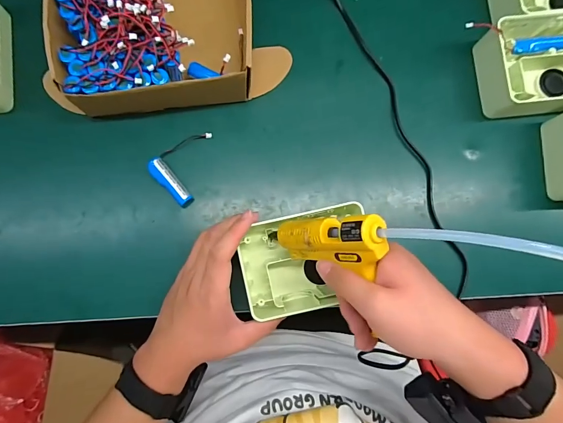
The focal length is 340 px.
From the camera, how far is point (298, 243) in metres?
0.339

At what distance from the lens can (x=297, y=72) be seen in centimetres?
45.0

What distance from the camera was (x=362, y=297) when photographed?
283mm

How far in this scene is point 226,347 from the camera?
0.349 metres

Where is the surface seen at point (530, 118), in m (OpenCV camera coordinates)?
(0.314, -0.117, 0.478)

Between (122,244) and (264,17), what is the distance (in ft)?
1.150

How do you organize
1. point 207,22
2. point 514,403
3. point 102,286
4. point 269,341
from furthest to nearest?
point 269,341, point 207,22, point 102,286, point 514,403

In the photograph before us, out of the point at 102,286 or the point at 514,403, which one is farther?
the point at 102,286

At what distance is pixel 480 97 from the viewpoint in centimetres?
47.1

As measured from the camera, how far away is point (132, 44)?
0.348 meters

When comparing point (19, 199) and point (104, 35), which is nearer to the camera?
point (104, 35)

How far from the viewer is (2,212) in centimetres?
39.0

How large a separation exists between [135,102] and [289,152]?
19.2 centimetres

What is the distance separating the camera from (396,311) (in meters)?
0.278

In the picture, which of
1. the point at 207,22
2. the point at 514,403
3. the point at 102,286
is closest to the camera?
the point at 514,403

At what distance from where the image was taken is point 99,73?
0.354m

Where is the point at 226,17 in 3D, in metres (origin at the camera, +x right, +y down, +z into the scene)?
(-0.075, -0.255, 0.455)

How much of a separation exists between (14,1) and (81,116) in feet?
0.571

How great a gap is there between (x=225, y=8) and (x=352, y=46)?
0.174m

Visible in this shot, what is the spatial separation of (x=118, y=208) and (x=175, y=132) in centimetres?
11.8

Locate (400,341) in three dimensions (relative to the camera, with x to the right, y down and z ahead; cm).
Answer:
(9.5, 10.5, 28.4)

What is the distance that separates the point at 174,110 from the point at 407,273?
32.7 cm

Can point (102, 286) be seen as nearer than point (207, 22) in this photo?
Yes
